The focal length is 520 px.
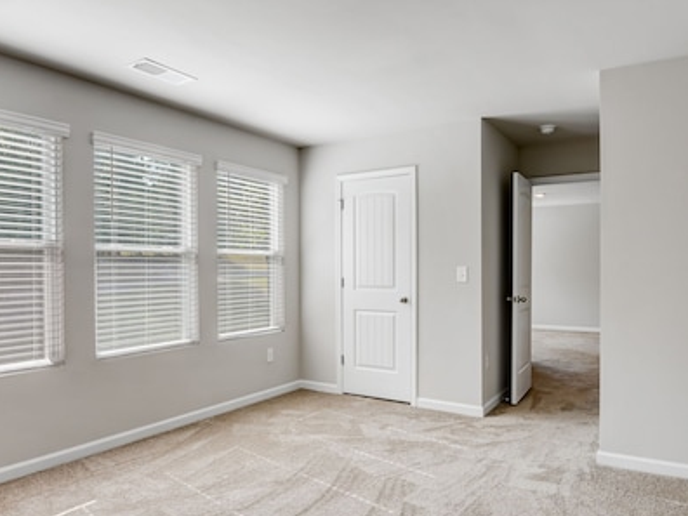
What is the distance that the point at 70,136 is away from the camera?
3.45 m

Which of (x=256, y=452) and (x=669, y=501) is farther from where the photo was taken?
(x=256, y=452)

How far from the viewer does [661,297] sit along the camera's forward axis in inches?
123

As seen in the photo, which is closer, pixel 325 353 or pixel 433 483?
pixel 433 483

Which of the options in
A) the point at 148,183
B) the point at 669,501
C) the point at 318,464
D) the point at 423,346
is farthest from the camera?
the point at 423,346

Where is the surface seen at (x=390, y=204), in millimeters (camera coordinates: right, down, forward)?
(432, -492, 4888)

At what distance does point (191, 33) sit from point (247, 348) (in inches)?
109

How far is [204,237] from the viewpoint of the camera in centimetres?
437

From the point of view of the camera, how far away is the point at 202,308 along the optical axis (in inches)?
170

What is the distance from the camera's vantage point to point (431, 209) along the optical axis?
15.3ft

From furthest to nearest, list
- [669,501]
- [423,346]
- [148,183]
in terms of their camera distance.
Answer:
[423,346], [148,183], [669,501]

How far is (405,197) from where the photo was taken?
480 centimetres

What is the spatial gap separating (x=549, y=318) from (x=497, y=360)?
6.58 meters

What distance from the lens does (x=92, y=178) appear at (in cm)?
358

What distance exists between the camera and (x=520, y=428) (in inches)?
159

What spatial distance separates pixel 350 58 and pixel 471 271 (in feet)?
6.88

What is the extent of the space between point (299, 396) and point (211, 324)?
1.25 m

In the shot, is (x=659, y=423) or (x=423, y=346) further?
(x=423, y=346)

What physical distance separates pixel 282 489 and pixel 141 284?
1869 mm

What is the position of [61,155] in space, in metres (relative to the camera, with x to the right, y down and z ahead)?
(-1.80, -0.65, 3.40)

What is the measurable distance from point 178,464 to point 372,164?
3.10 meters

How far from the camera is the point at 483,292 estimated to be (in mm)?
4407

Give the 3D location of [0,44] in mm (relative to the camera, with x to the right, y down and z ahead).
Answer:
(-1902, -1178, 2993)
